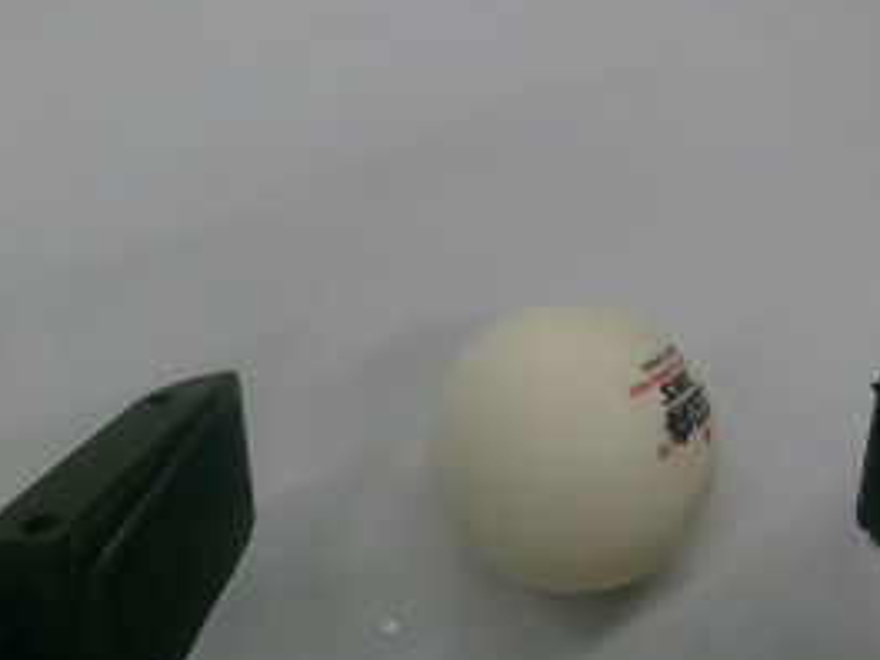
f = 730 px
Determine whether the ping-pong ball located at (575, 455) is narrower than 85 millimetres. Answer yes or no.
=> yes
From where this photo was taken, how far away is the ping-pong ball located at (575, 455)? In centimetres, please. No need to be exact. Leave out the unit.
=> 9
